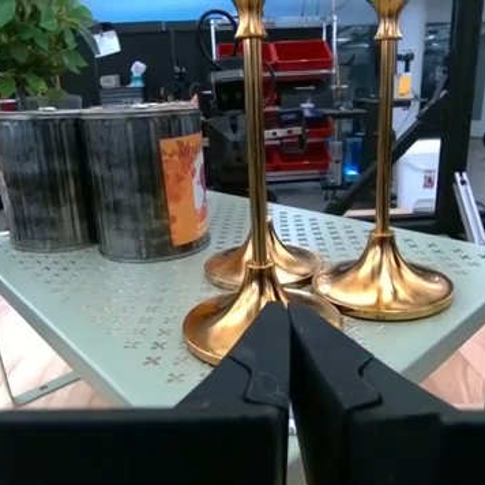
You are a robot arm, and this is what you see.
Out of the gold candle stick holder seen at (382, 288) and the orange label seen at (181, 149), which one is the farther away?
the orange label
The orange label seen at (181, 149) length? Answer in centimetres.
I make the orange label seen at (181, 149) about 6.4 centimetres.
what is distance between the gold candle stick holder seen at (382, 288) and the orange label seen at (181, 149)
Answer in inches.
About 5.6 inches apart.
